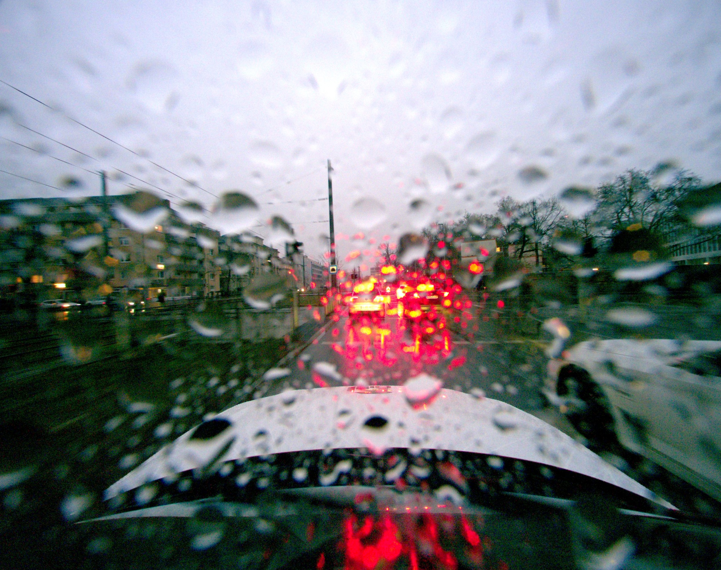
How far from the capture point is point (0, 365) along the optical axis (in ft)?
19.2

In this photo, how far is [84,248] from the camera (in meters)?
43.5

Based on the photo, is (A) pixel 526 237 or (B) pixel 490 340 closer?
(B) pixel 490 340

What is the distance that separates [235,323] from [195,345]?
3.68 feet

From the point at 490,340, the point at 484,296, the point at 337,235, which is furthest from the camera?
the point at 484,296

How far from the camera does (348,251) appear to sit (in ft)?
59.2

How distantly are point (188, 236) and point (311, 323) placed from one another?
5830cm

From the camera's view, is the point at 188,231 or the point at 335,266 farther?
the point at 188,231

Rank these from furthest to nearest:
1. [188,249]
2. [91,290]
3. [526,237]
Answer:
[188,249]
[91,290]
[526,237]

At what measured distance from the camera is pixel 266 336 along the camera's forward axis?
7179mm

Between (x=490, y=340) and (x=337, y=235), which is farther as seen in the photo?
(x=337, y=235)

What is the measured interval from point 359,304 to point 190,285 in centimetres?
5685

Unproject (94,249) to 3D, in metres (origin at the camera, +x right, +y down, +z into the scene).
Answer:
(-44.57, -5.44, 44.38)

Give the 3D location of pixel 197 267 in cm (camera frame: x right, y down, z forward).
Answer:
(-3487, -321, 5598)

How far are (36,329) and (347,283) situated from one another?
15024mm

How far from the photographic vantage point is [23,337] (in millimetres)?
9953

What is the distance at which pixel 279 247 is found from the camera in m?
9.36

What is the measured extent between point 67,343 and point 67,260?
178 feet

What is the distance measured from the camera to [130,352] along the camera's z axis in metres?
6.46

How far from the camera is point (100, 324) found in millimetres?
13557

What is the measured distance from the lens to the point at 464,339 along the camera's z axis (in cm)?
732

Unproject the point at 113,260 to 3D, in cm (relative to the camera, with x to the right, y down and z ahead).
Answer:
(-4167, -377, 4463)

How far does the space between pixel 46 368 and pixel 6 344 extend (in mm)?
6212
